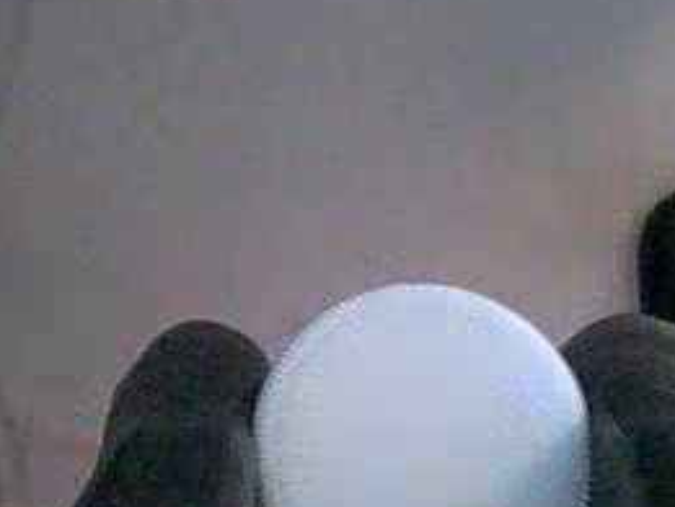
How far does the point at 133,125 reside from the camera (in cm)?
63.4

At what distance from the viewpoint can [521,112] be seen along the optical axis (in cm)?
61.0

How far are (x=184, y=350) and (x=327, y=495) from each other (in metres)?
0.020

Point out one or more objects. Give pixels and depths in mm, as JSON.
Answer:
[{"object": "white cap", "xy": [422, 461], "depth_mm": 82}]

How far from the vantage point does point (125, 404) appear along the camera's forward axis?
85 mm

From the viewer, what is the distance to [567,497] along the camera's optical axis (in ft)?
0.268

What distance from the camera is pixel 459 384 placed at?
0.085 metres

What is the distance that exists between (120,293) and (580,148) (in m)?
0.285

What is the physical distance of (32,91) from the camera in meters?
0.637

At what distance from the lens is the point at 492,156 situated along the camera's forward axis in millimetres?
613

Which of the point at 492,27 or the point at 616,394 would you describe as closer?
the point at 616,394

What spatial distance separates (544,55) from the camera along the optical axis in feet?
1.993

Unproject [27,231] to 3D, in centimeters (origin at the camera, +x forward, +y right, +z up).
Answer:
(64.2, -18.8, 1.3)

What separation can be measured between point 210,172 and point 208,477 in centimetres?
56.6

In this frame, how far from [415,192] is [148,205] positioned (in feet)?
0.523

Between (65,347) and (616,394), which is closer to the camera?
(616,394)

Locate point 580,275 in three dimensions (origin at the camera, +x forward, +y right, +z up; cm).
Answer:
(61.4, 14.1, -1.3)
